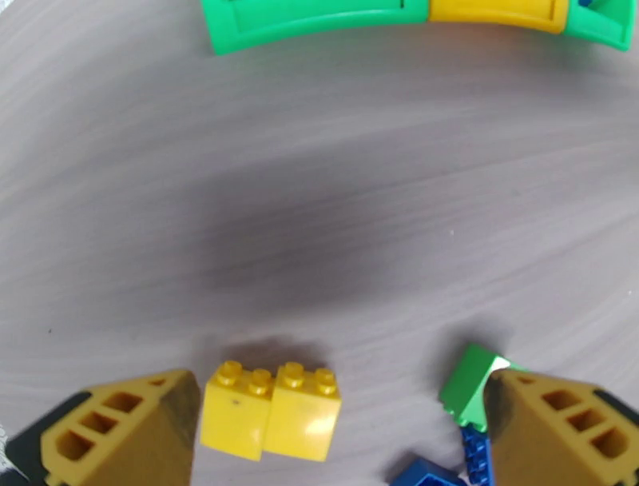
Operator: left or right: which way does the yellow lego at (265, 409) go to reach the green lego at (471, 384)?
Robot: right
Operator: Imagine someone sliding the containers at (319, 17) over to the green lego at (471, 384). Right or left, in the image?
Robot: right
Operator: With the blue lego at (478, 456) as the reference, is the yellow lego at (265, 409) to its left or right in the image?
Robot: left
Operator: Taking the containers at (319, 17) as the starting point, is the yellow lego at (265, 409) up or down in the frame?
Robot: down
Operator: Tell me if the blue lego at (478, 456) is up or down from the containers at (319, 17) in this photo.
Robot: down
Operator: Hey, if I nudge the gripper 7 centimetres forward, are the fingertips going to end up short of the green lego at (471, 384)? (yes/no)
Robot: no
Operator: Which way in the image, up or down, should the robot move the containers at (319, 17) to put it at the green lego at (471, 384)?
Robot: down
